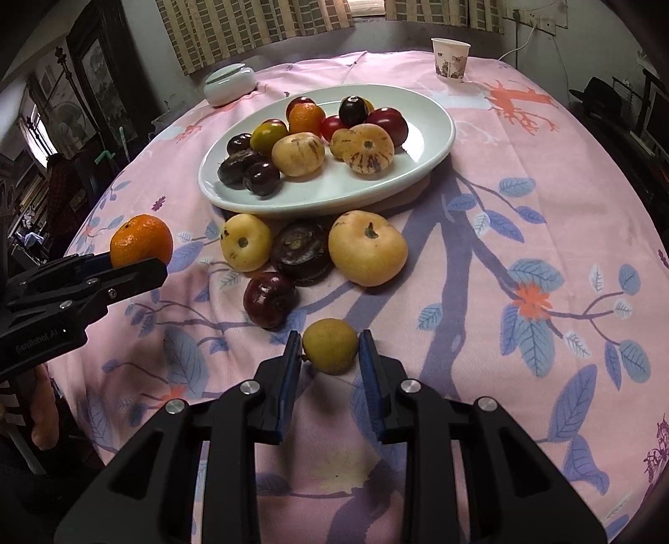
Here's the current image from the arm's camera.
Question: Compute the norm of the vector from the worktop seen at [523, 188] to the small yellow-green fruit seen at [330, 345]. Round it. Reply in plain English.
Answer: Close to 0.20m.

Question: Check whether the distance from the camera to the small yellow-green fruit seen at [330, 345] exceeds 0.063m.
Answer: yes

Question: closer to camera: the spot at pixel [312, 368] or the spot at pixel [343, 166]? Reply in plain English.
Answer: That would be the spot at pixel [312, 368].

